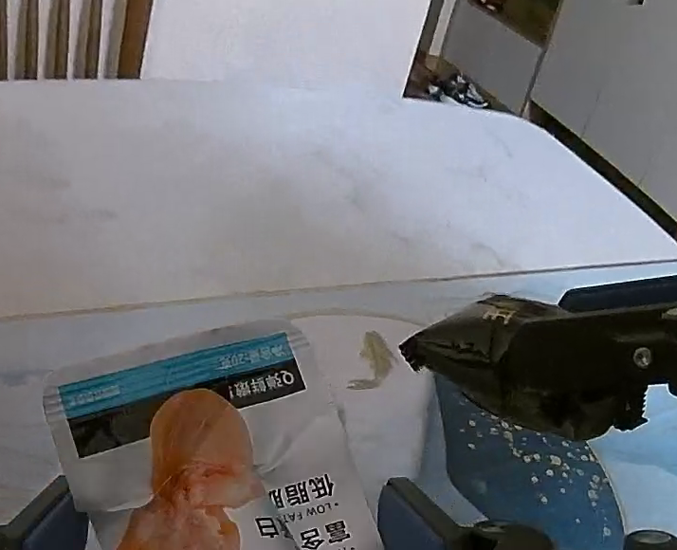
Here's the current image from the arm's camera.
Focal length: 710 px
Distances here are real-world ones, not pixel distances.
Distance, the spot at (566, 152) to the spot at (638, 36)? approx 179 centimetres
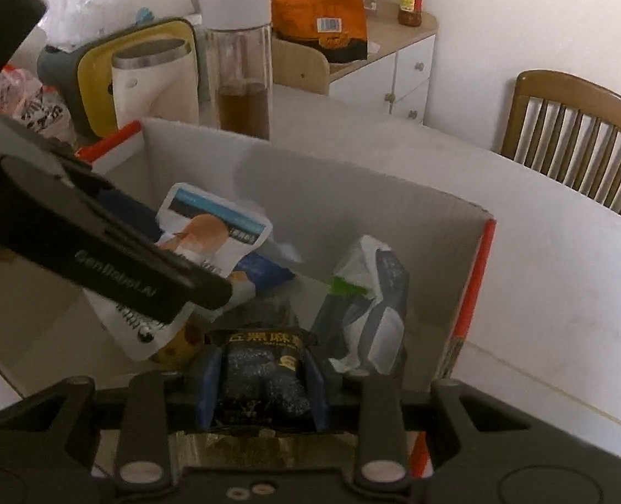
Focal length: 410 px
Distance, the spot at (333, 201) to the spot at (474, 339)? approx 15 centimetres
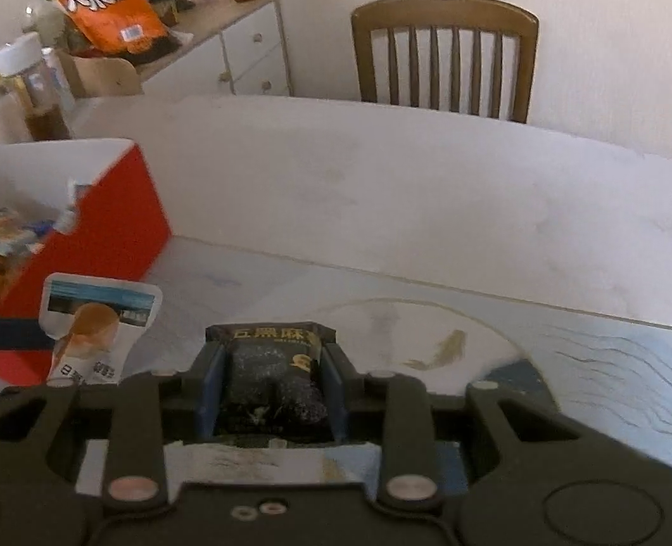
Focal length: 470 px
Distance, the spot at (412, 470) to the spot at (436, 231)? approx 36 centimetres
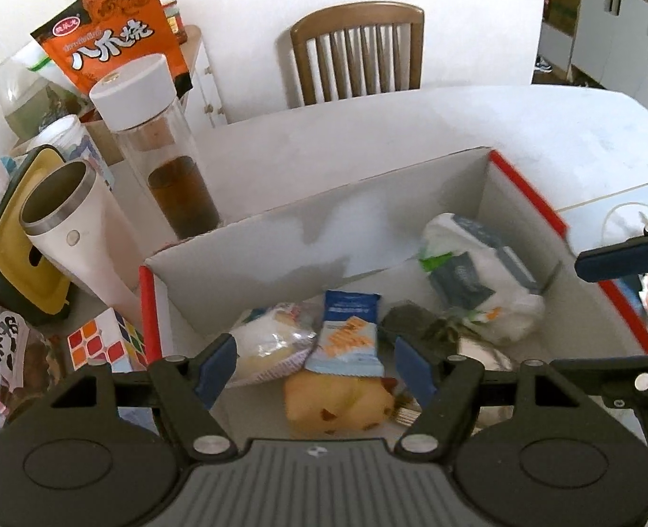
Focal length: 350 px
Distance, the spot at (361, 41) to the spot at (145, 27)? approx 74 centimetres
